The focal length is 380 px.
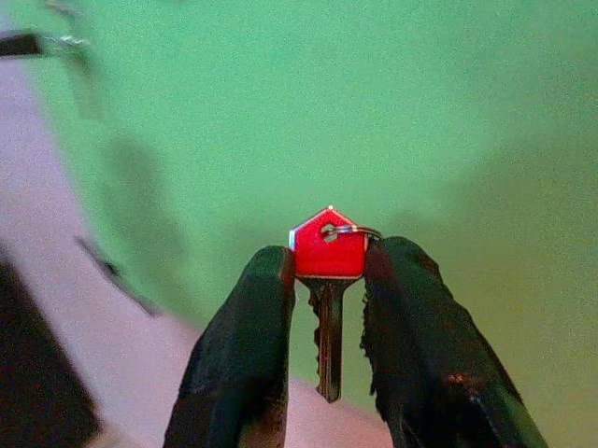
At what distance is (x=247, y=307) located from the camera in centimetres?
7.3

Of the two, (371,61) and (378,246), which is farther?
(371,61)

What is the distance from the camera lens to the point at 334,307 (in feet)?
0.36

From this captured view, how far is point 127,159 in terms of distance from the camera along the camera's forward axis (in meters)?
0.27

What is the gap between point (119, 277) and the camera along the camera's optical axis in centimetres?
38.5

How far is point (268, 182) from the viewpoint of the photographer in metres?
0.20

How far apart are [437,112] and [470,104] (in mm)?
11

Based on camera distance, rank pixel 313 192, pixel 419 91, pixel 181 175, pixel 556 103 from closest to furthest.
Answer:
pixel 556 103, pixel 419 91, pixel 313 192, pixel 181 175

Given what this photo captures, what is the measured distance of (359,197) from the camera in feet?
0.57

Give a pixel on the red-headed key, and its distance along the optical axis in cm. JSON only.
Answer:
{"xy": [327, 256], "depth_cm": 10.5}

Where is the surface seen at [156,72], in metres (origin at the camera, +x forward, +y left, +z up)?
(0.213, 0.080, 0.084)

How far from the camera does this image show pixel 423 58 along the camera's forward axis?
132mm

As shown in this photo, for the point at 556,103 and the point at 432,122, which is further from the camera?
the point at 432,122

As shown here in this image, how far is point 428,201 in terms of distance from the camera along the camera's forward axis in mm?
155

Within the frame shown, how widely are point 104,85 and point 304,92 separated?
15.5 centimetres

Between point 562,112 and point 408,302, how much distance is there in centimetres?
9.1

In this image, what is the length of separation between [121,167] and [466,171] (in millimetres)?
241

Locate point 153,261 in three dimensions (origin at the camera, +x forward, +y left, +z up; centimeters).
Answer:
(32.2, 12.4, -3.5)
